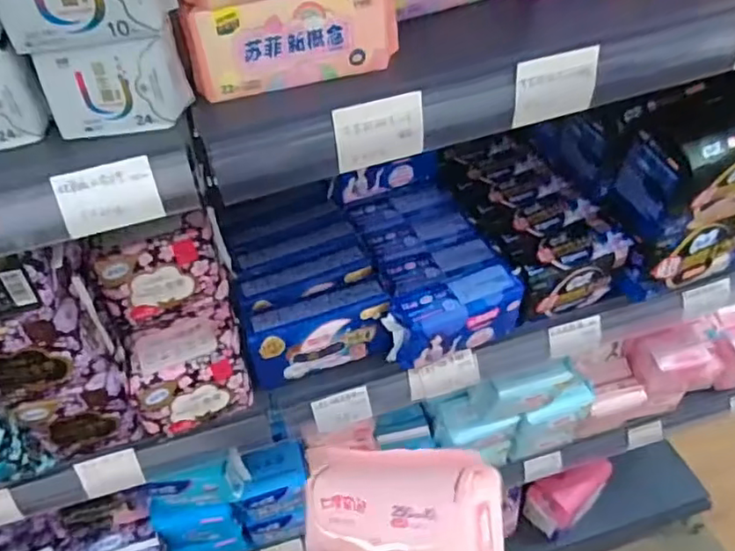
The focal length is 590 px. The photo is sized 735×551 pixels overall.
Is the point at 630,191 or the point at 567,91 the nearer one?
the point at 567,91

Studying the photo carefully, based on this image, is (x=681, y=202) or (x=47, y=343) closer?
(x=47, y=343)

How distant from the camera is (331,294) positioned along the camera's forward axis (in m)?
0.68

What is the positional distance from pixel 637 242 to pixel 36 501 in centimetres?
75.9

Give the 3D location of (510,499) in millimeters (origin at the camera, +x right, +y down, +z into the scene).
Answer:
(295, 470, 1204)

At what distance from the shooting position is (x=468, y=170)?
84.7 cm

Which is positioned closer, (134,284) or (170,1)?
(170,1)

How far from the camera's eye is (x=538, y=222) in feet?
2.48

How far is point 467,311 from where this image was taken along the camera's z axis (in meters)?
0.66

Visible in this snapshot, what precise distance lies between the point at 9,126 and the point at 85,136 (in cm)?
5.5

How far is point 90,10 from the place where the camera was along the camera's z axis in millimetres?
378

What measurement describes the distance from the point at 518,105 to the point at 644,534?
1312 millimetres

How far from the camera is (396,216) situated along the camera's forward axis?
0.79 metres

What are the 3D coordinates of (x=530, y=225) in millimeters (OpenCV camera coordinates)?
(199, -58, 751)

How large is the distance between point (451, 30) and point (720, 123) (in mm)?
312

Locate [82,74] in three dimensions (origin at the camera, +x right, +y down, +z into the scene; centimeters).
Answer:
(-20.1, -14.0, 41.4)

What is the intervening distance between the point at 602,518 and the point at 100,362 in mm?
1327

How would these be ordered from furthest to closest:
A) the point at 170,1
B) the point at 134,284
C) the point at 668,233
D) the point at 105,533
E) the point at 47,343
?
the point at 105,533
the point at 668,233
the point at 134,284
the point at 47,343
the point at 170,1

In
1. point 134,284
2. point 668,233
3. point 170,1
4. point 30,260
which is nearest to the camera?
point 170,1

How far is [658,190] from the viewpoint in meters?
0.67

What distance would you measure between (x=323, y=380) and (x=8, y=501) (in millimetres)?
393

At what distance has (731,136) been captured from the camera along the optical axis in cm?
62.6

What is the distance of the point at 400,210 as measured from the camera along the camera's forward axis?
803mm
